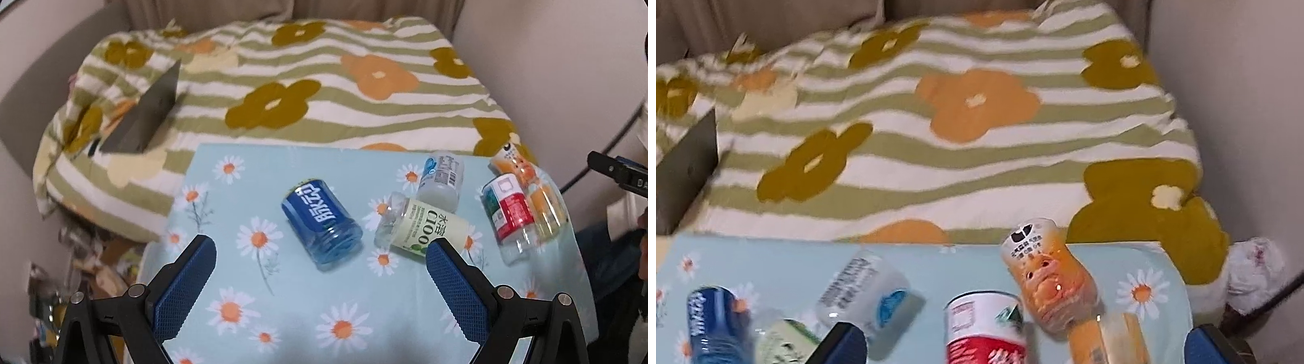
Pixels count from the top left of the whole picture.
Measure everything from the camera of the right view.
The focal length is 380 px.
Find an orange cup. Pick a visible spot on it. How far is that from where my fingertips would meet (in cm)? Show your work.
Where the fingertips would meet: at (1025, 325), depth ≈ 12.9 cm
Orange cup: at (1053, 280), depth ≈ 29.3 cm
Forward = object depth − fingertip depth = 29.3 − 12.9 = 16.4 cm
Right of the fingertips ≈ 2.2 cm
Down from the fingertips ≈ 1.1 cm
Distance = √(forward² + right² + down²) = √(16.4² + 2.2² + 1.1²) = 16.6 cm
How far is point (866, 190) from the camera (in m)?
0.662
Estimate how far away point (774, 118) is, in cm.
88.1
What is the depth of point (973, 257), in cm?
37.8
